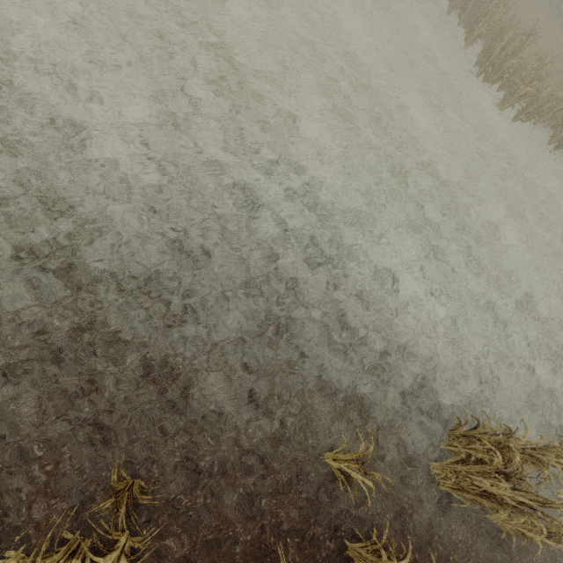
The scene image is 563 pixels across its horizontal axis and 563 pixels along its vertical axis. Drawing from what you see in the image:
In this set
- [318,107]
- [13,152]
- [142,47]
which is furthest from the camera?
[318,107]

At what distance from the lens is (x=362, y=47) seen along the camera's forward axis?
1123cm

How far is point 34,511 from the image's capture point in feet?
10.9

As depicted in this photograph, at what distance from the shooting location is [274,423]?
460 centimetres

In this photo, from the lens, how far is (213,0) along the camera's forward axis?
907 centimetres

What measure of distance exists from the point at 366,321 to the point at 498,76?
15404mm

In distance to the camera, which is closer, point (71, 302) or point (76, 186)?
point (71, 302)

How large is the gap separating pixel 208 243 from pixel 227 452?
3.61 m

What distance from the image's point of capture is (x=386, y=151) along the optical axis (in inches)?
352

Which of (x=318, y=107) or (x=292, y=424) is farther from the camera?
(x=318, y=107)

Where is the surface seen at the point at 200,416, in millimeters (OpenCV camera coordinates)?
(-1238, 2054, 4281)

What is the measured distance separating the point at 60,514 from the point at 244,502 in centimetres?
225

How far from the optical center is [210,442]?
4.19m

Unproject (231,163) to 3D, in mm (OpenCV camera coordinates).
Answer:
(-1155, -2750, 6543)

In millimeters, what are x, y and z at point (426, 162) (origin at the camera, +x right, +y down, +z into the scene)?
(4868, -4009, 9469)

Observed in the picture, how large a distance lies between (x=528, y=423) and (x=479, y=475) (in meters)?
3.48

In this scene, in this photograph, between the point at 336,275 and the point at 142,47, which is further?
the point at 142,47

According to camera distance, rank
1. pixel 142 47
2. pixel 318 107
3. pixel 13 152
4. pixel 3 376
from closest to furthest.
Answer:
pixel 3 376 → pixel 13 152 → pixel 142 47 → pixel 318 107

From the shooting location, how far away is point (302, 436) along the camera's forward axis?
183 inches

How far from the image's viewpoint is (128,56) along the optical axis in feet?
22.3

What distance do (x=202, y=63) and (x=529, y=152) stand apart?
13896 mm

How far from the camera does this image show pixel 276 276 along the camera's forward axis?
5.73 metres

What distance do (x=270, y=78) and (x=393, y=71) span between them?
238 inches
